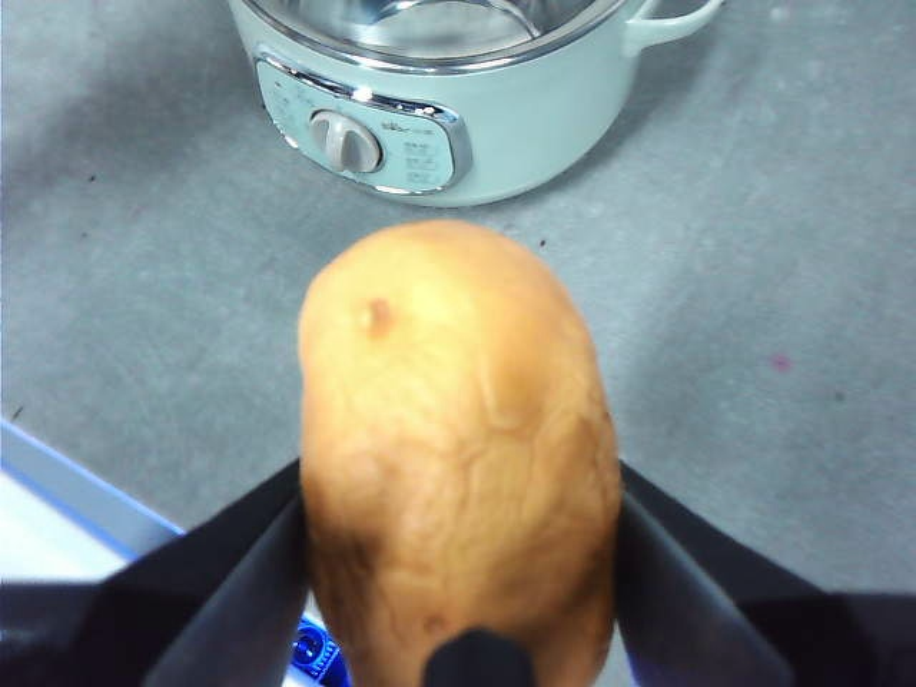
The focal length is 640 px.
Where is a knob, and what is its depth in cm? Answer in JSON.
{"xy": [351, 149], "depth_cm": 34.2}
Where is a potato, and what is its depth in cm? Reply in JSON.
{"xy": [463, 471], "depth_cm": 8.4}
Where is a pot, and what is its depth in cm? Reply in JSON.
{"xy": [437, 103], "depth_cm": 30.8}
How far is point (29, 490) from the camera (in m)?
0.370
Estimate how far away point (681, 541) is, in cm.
9.5
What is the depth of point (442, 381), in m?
0.086
